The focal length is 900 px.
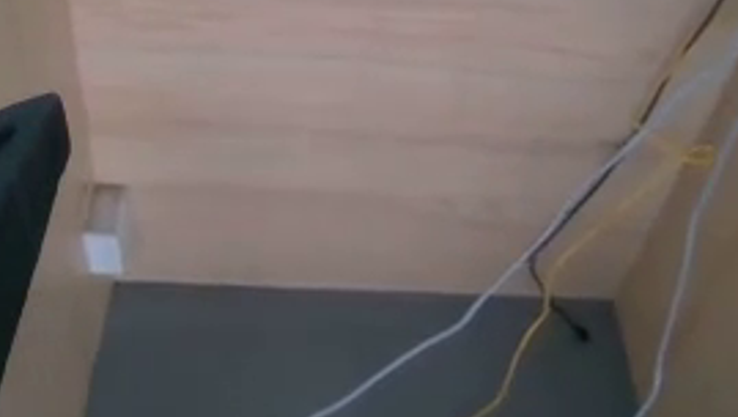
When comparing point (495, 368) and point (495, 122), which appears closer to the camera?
point (495, 122)

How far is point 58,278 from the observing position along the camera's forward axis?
98.0cm

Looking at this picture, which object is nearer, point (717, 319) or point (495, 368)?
point (717, 319)

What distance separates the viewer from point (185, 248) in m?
1.23

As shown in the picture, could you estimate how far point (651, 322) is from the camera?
47.66 inches

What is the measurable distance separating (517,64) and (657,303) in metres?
0.40

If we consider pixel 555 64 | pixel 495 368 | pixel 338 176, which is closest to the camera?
pixel 555 64

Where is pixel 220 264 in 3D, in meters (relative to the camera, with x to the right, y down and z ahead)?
(-0.202, 0.076, 1.259)

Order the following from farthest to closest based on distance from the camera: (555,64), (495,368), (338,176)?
(495,368) → (338,176) → (555,64)

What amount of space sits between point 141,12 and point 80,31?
0.235ft

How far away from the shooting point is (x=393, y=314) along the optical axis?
1290mm

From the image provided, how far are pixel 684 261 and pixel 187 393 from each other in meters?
0.64

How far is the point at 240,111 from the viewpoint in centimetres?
104.6

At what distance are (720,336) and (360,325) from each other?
46.5cm

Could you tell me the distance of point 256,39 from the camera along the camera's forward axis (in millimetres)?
969

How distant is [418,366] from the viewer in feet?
4.08

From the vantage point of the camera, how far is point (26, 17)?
0.78 m

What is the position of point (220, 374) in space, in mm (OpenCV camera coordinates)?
(-194, 217, 1213)

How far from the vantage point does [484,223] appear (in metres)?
1.21

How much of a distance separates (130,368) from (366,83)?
0.50 meters

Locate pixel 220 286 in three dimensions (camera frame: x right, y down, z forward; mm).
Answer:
(-207, 108, 1288)

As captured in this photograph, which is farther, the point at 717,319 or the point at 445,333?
the point at 445,333

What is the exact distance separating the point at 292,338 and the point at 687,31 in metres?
0.64
